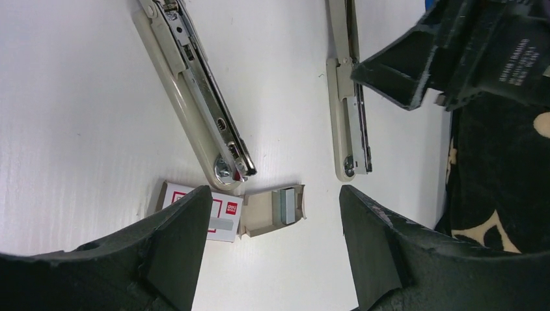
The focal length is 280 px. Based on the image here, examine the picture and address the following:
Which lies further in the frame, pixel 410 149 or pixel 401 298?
pixel 410 149

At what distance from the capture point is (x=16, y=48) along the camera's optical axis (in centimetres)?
15.9

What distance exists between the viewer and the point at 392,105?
16.98 inches

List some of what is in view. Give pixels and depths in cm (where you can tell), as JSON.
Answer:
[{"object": "red-and-white box", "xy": [217, 211]}, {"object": "staples", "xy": [283, 202], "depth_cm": 28.9}]

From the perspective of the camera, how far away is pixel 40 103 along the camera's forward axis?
16.7 centimetres

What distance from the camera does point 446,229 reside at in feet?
1.859

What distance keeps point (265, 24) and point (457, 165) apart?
52.1 cm

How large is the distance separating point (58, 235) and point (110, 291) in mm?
155

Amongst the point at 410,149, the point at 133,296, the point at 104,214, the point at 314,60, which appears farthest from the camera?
the point at 410,149

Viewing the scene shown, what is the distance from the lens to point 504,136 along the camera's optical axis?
487mm

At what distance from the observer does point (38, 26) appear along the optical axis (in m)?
0.164

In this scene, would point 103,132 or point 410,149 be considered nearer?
point 103,132

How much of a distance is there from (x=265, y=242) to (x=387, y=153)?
251 millimetres

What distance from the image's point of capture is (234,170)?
226 mm

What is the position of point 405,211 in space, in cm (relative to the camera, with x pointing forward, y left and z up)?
(48.1, -22.5, -9.7)

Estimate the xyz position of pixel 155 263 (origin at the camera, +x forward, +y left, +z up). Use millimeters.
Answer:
(80, 34, -31)

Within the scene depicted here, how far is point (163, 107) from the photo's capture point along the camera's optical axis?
212 millimetres

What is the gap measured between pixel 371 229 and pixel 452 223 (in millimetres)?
578
